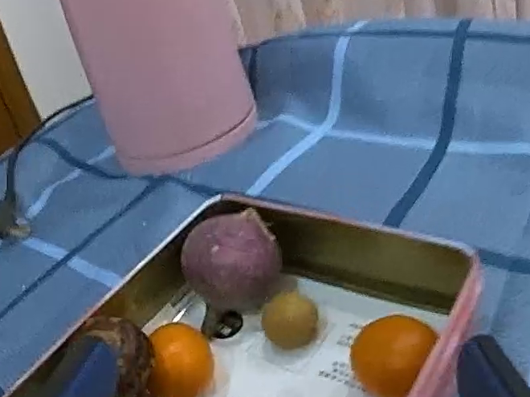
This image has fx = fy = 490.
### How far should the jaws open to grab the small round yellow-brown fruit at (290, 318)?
I'd put it at 26 mm.

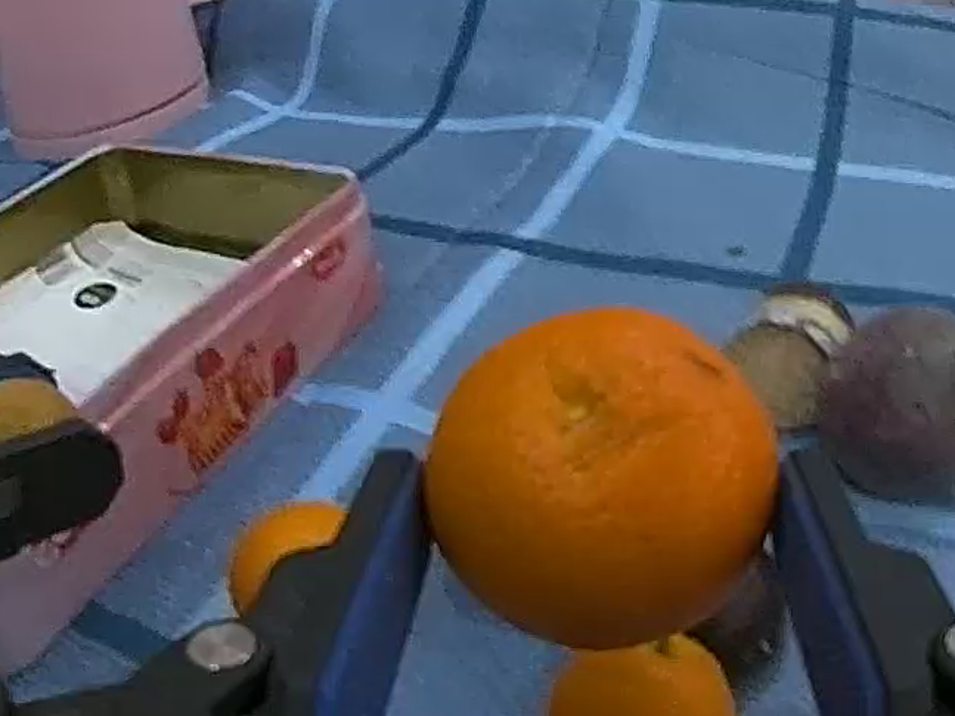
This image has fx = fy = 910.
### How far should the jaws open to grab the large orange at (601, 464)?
I'd put it at 43 mm.

